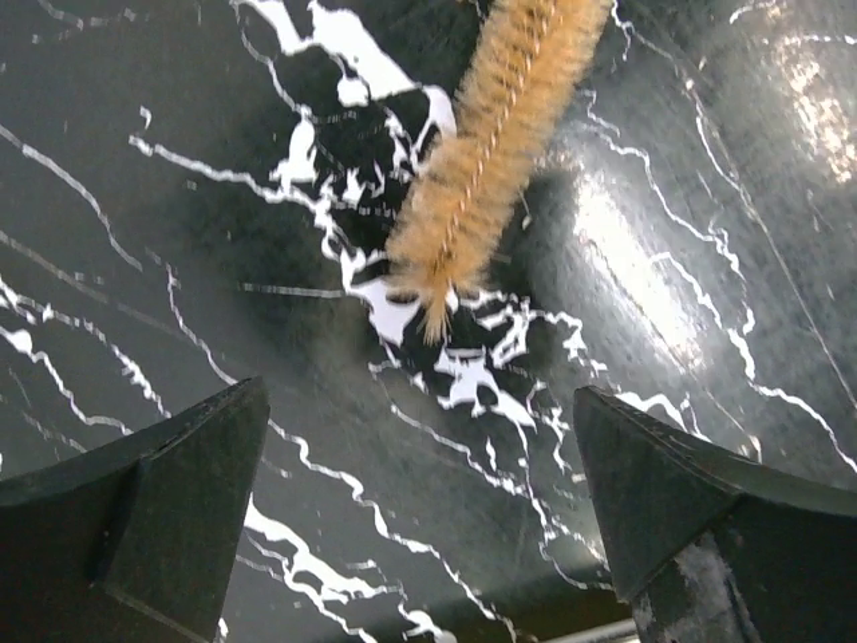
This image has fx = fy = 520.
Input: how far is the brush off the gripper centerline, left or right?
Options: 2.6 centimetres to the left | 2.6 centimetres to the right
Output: 2.6 centimetres to the right
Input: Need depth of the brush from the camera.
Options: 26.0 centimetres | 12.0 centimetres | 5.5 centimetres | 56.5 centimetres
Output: 12.0 centimetres
